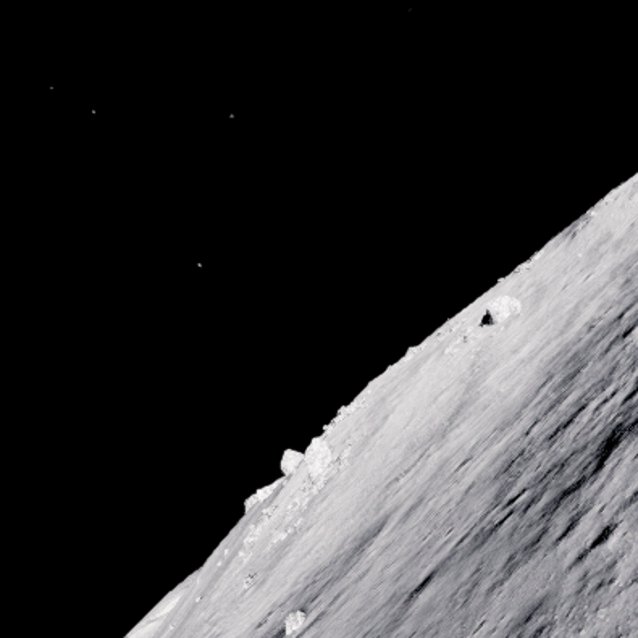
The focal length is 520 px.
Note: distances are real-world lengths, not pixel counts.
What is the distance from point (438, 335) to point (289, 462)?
29.1 m

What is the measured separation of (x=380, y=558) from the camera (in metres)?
23.6

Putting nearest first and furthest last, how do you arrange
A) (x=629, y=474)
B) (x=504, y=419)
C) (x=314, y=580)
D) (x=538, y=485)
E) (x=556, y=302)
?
1. (x=629, y=474)
2. (x=538, y=485)
3. (x=504, y=419)
4. (x=314, y=580)
5. (x=556, y=302)

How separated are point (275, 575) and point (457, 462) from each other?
20.1m

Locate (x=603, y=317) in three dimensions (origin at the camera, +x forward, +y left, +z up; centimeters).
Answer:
(2716, -1600, 6)

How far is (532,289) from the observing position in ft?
163

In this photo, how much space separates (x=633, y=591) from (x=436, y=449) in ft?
83.9

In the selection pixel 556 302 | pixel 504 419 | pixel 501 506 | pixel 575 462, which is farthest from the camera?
pixel 556 302

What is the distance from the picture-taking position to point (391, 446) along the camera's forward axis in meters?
42.8

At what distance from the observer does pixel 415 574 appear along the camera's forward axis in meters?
17.7

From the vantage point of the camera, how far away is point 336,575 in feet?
90.9

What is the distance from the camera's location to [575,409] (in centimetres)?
1818

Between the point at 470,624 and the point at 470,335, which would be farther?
the point at 470,335

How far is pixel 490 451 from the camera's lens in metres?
23.4

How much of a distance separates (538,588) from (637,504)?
2633 mm

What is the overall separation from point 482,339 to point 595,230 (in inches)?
658

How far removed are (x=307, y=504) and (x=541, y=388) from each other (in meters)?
29.4

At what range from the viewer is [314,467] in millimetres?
54358

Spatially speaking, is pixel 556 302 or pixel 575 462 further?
pixel 556 302

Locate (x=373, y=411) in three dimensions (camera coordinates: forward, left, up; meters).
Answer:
(55.81, -6.28, -9.86)

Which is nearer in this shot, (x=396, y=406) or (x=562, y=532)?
(x=562, y=532)

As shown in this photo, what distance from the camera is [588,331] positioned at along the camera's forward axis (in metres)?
27.1

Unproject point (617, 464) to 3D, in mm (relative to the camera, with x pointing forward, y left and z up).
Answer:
(11925, -7308, -3545)
